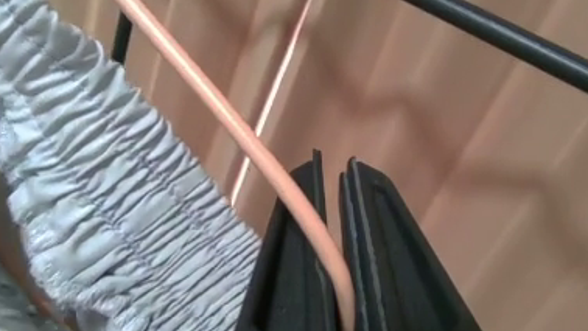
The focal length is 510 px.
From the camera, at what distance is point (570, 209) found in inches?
21.57

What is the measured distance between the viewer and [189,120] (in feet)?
2.67

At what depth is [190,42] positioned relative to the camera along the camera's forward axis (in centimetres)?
71.8

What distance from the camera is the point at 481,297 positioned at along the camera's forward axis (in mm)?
633

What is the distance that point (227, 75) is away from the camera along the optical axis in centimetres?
72.1
